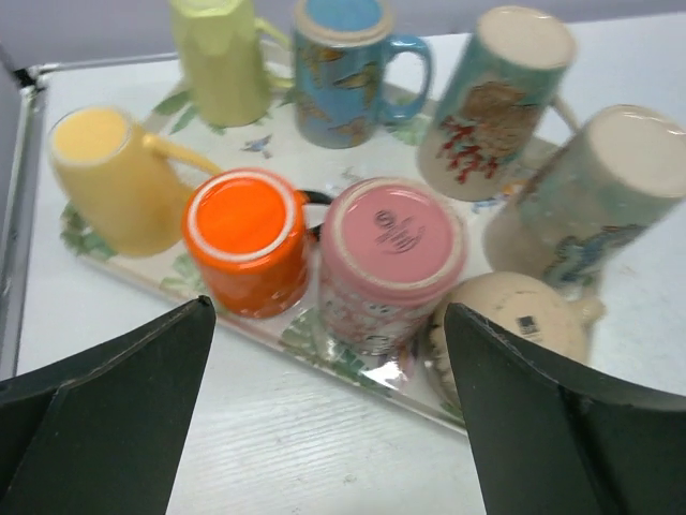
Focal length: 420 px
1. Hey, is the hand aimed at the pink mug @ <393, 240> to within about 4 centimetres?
no
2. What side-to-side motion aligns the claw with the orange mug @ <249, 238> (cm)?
left 6 centimetres
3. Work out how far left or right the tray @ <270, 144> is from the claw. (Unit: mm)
left 69 millimetres
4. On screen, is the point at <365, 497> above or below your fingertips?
below
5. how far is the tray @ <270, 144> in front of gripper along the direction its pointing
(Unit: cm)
about 27 centimetres
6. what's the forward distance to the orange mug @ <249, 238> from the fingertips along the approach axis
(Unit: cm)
about 10 centimetres
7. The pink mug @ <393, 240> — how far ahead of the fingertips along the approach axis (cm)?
about 8 centimetres
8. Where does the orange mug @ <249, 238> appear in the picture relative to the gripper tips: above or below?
above
